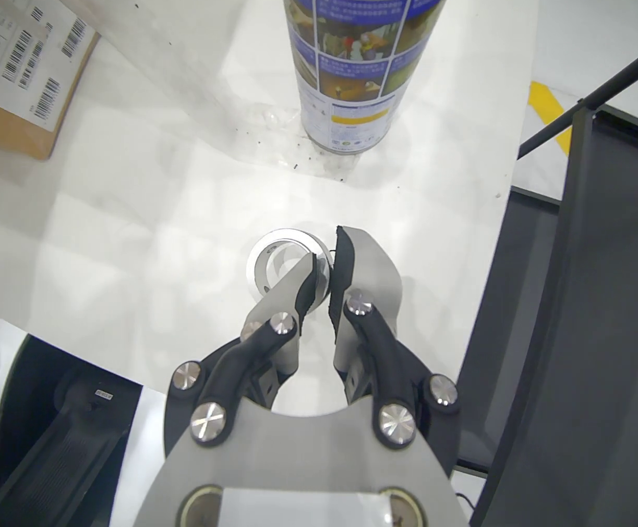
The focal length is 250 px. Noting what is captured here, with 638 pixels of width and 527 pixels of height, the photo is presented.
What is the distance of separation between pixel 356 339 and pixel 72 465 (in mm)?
743

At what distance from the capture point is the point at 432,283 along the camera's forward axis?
0.570 feet

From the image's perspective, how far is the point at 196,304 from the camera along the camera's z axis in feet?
0.599

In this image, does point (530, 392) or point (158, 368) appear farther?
point (530, 392)

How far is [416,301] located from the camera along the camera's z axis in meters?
0.175

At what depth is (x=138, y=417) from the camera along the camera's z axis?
1.390 feet

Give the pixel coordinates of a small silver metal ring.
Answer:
(272, 260)

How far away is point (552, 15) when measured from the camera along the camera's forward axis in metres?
0.787

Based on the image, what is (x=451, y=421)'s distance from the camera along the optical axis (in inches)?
2.54

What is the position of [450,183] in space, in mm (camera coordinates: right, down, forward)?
(92, -57, 172)

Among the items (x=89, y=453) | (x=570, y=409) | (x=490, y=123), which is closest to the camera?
(x=490, y=123)

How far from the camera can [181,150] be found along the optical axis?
0.182m

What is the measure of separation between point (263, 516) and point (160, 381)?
0.183 metres

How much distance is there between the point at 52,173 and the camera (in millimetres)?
187

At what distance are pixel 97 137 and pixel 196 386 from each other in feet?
0.764

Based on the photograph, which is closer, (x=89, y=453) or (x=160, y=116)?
(x=160, y=116)

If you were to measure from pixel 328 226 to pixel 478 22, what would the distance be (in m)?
0.199

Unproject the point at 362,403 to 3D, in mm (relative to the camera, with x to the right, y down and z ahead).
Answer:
(11, 36, 64)
